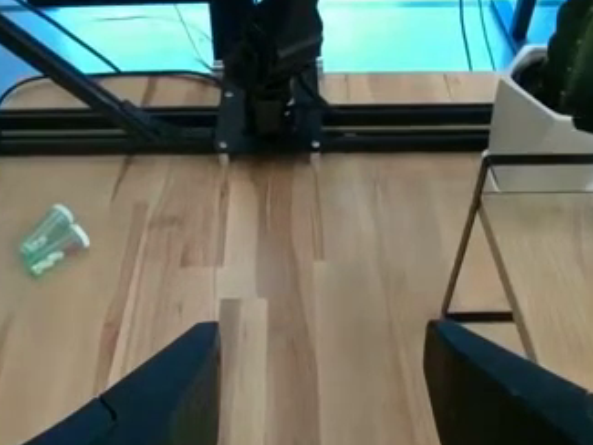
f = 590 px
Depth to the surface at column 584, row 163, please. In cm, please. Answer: 41.4 centimetres from the camera.
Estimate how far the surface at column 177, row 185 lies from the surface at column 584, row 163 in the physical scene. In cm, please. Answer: I'd say 41.5 centimetres.
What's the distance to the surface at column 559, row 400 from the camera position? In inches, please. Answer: The depth is 2.9 inches.
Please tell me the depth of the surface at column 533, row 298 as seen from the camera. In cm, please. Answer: Its depth is about 36.6 centimetres.
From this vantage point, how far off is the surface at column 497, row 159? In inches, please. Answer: That's 16.3 inches.
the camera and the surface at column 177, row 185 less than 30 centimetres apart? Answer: Nope.
